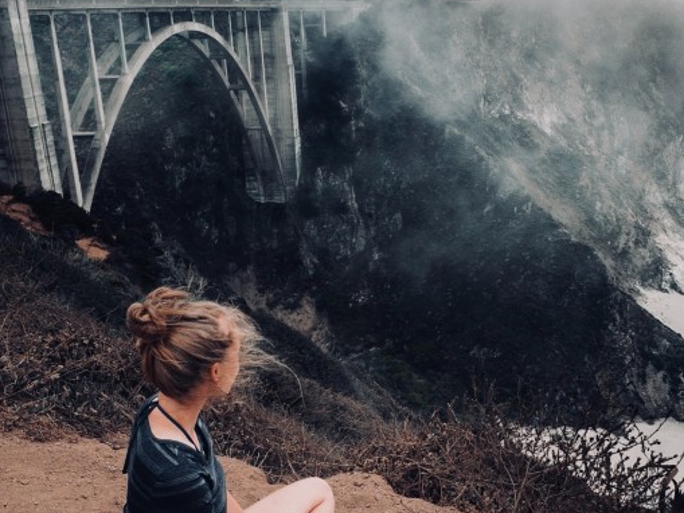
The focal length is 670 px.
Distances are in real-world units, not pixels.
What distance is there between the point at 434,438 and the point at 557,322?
81.8 ft

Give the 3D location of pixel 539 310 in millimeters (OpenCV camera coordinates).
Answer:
(9077, 2503, 29763)

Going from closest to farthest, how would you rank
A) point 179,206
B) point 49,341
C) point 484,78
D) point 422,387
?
1. point 49,341
2. point 422,387
3. point 179,206
4. point 484,78

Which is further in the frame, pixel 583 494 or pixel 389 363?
pixel 389 363

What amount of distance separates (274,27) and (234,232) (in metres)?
10.9

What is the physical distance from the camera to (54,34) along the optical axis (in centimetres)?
1712

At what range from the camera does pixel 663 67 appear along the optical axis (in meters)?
53.9

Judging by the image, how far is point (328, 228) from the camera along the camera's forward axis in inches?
1476

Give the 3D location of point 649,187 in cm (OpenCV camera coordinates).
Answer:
(2209, -497, 4561)

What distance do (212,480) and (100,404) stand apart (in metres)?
3.85

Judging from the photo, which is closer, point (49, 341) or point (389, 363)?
point (49, 341)

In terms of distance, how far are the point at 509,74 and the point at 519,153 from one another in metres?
8.02

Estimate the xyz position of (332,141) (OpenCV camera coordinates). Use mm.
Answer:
(-464, -6606, 38483)

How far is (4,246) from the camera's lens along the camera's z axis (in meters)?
13.2

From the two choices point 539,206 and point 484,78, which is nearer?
point 539,206

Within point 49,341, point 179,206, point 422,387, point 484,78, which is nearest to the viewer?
point 49,341

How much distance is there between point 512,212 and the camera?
33.3m

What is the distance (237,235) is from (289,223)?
9.58 feet

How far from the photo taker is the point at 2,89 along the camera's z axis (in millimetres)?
16965

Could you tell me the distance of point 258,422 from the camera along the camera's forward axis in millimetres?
7272

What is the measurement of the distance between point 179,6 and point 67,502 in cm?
2114

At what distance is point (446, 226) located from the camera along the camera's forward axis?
3488cm

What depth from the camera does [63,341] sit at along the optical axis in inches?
274
